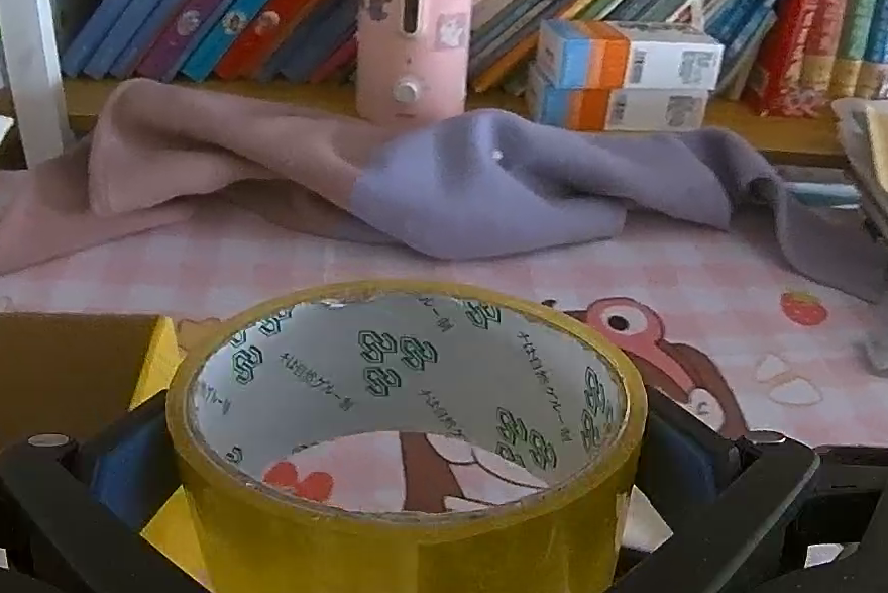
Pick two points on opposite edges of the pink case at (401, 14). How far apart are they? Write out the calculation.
Physical span ≈ 7.9 cm
Opposite edges: (359, 12), (469, 18)
Span in pixels = √((469 - 359)² + (18 - 12)²) = 110 px
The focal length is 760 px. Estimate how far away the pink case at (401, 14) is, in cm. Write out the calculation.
Distance = focal length · physical span / span in pixels = 760 · 7.9 / 110 = 54.6 cm
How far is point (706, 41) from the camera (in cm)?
56.5
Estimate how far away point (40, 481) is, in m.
0.081
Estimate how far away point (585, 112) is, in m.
0.582
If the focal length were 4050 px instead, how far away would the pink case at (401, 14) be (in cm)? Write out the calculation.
Distance = focal length · physical span / span in pixels = 4050 · 7.9 / 110 = 290.9 cm
